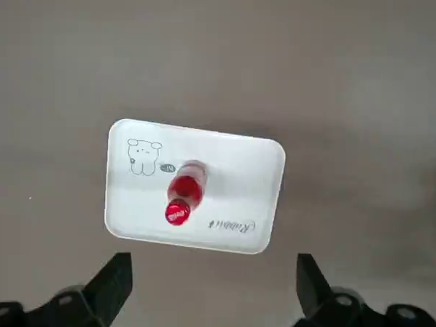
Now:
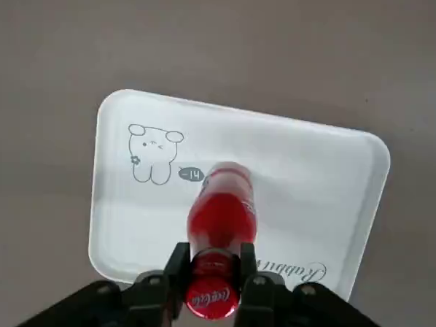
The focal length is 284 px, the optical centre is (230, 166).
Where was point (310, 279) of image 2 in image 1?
[245, 231]
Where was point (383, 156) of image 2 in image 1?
[282, 153]
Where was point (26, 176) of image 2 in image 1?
[62, 173]
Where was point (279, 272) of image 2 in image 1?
[226, 227]
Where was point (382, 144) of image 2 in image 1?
[281, 146]
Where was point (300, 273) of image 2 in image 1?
[239, 227]
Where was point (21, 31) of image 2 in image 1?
[60, 84]
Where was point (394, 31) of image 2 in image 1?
[283, 81]
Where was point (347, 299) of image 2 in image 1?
[269, 243]
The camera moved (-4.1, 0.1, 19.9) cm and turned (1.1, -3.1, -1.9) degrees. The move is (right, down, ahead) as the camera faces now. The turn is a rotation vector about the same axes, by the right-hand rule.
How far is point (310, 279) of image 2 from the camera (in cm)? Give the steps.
Match in image 1: (245, 231)
Lens distortion: small
With the camera's turn undone = (245, 231) rotated by (-1.1, 3.1, 1.9) degrees = (258, 238)
Shift in x = 258 - 310 = -52 px
Pixels from centre = 258 - 230 = 28 px
Depth = (focal length × move right - pixels from centre × move ahead) / shift = (284 × (-4.1) - 28 × 19.9) / (-52) = (-1164.4 - 557.2) / (-52) = -1721.6 / (-52) = 33.1 cm
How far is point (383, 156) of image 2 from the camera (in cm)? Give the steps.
Match in image 1: (282, 153)
Lens distortion: small
With the camera's turn undone = (282, 153) rotated by (-1.1, 3.1, 1.9) degrees = (298, 160)
Shift in x = 298 - 383 = -85 px
Pixels from centre = 298 - 230 = 68 px
Depth = (focal length × move right - pixels from centre × move ahead) / shift = (284 × (-4.1) - 68 × 19.9) / (-85) = (-1164.4 - 1353.2) / (-85) = -2517.6 / (-85) = 29.6 cm
